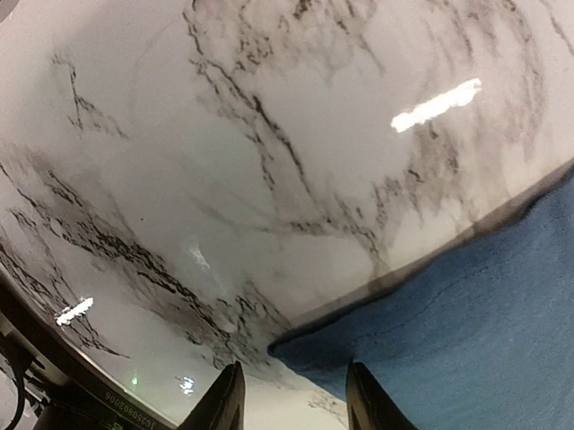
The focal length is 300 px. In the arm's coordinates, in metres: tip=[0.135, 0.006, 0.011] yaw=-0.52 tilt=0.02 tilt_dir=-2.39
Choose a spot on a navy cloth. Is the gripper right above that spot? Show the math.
Navy cloth: at (469, 345)
Going straight down, the gripper lands at: (295, 363)
Gap right in the picture ≈ 0.068 m
Gap up in the picture ≈ 0.001 m
Picture right, in the arm's axes = (cos(yaw), sin(yaw)) = (cos(-0.52), sin(-0.52)) = (0.868, -0.497)
Picture up, in the arm's axes = (-sin(yaw), cos(yaw)) = (0.497, 0.868)
Move = gap right × picture right + gap up × picture up = 0.068 × (0.868, -0.497) + 0.001 × (0.497, 0.868) = (0.060, -0.033) m
New position = tip + move = (0.135, 0.006) + (0.060, -0.033) = (0.195, -0.027) m
Length of the move = √(0.060² + (-0.033)²) = 0.068 m
Lined up (within 0.02 m)? 0.068 ≥ 0.02, so no
